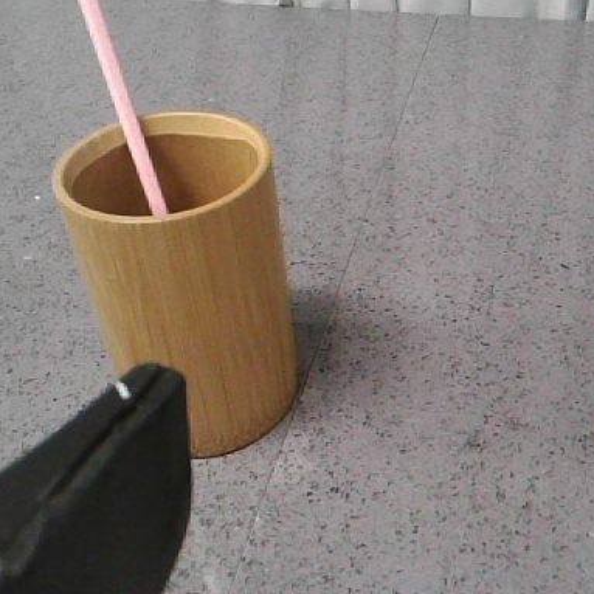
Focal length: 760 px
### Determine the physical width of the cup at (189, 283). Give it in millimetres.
76 millimetres

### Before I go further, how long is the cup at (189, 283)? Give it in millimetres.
149 millimetres

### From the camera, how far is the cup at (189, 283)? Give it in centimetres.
28.4 centimetres

